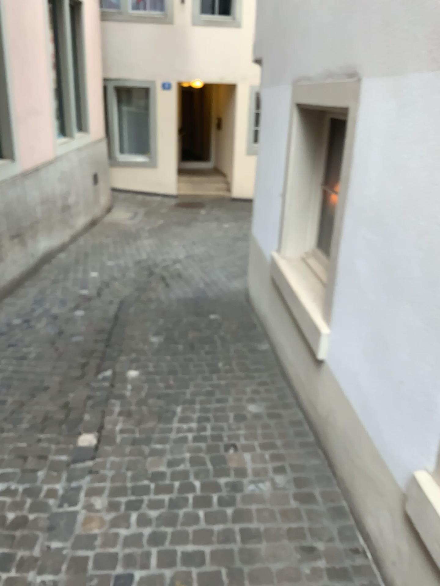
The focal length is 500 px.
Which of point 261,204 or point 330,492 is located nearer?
point 330,492

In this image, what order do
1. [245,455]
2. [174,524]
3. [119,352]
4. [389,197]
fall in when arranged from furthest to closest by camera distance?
[119,352], [245,455], [174,524], [389,197]

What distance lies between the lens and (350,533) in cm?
204

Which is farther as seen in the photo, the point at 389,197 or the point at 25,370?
the point at 25,370

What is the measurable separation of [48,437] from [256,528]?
4.16ft

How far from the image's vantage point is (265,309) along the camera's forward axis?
168 inches

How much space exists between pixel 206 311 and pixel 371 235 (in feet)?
9.36

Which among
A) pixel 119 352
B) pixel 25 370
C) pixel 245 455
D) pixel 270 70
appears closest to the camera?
pixel 245 455

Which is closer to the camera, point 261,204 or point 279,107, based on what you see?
point 279,107

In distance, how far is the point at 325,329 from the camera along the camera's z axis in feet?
8.41

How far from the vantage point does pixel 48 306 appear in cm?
473

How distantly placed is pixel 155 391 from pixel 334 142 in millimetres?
1997

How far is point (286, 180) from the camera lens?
142 inches

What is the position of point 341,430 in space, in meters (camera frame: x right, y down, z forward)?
(0.57, 0.67, 2.30)

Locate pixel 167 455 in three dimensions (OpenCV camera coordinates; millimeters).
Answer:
(-267, 872, 2561)

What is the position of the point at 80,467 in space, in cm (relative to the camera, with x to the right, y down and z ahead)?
(-69, 89, 246)

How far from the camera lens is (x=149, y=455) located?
256cm

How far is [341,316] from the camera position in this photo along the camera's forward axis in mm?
2383

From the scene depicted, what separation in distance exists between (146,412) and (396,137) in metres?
2.06

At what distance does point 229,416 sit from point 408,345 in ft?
4.91

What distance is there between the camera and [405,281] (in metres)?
1.71

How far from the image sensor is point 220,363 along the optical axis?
144 inches

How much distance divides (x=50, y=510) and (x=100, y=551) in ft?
1.14
